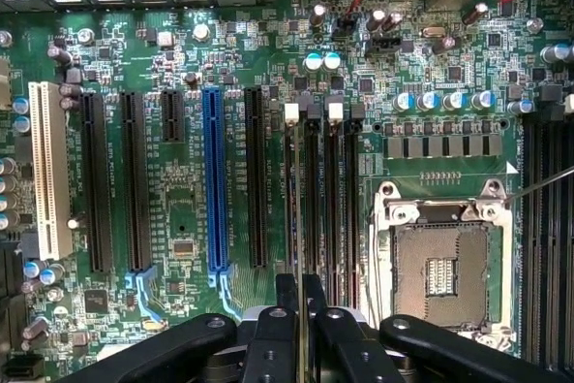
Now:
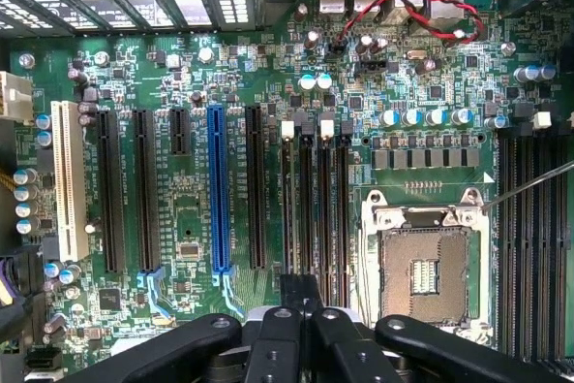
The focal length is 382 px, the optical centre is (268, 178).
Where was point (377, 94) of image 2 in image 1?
[389, 76]
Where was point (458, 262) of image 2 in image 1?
[478, 260]
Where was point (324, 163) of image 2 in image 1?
[332, 151]
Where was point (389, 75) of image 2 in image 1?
[403, 54]
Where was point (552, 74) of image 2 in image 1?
out of view
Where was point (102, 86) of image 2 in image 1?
[86, 67]
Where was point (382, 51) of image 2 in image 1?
[396, 28]
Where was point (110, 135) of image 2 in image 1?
[95, 120]
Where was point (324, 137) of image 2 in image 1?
[332, 122]
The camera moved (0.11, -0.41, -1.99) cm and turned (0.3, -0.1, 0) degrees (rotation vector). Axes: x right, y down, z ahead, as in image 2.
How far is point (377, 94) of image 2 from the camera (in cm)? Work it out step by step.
In image 1: (389, 76)
Lens distortion: small
Without the rotation = (389, 76) rotated by (-0.3, 0.1, 0) degrees = (390, 78)
Shift in y = 78 - 94 = -16 px
Pixels from centre = 78 - 178 = -100 px
Depth = (focal length × move down - pixels from centre × move ahead) / shift = (382 × (-0.41) - (-100) × (-1.99)) / (-16) = (-156.62 - 199) / (-16) = -355.62 / (-16) = 22.2 cm
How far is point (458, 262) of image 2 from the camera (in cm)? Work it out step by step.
In image 1: (478, 260)
Lens distortion: small
Without the rotation = (478, 260) rotated by (-0.3, 0.1, 0) degrees = (479, 262)
Shift in x = 479 - 458 = 21 px
Pixels from centre = 479 - 268 = 211 px
Depth = (focal length × move right - pixels from centre × move ahead) / shift = (382 × 0.11 - 211 × (-1.99)) / 21 = (42.02 - (-419.89)) / 21 = 461.91 / 21 = 22.0 cm
